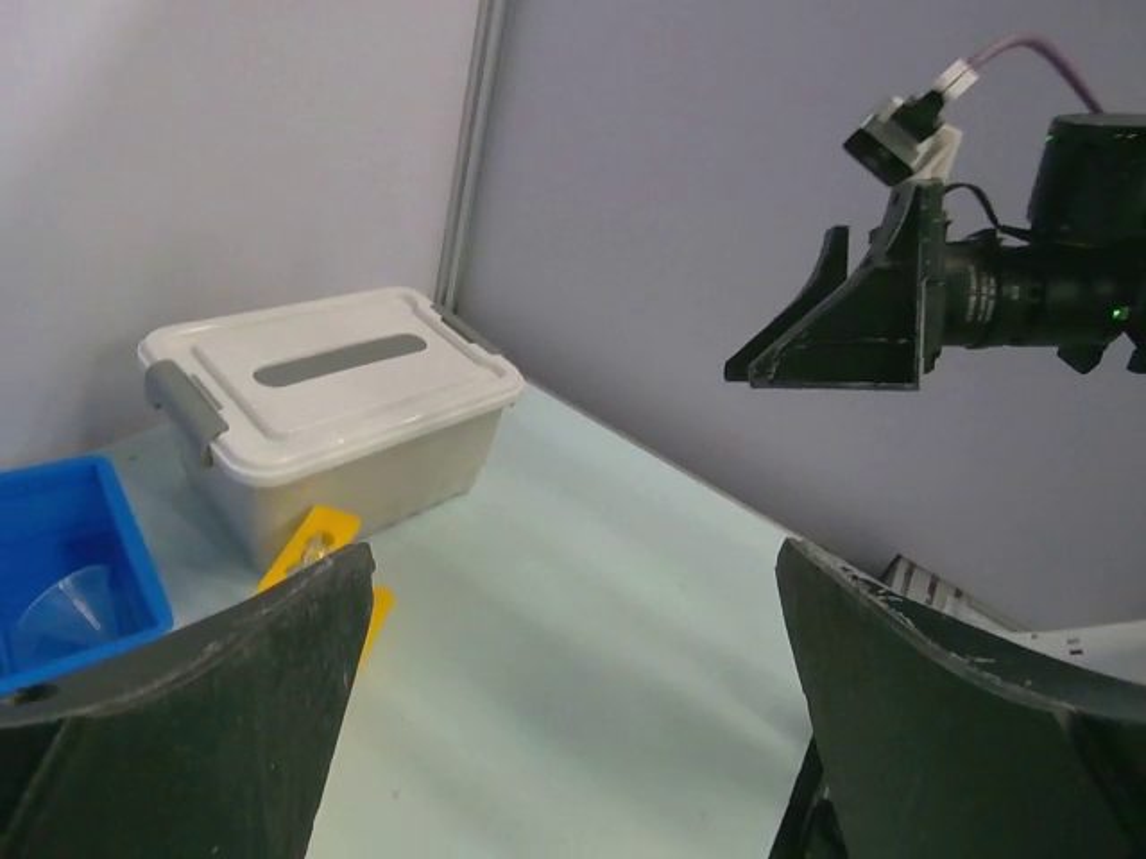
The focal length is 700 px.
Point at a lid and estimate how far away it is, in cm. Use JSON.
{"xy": [312, 385], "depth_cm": 59.1}
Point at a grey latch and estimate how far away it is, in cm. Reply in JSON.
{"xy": [169, 385], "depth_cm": 54.9}
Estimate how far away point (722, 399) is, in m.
0.893
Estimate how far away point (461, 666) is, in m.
0.588
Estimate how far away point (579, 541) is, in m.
0.737
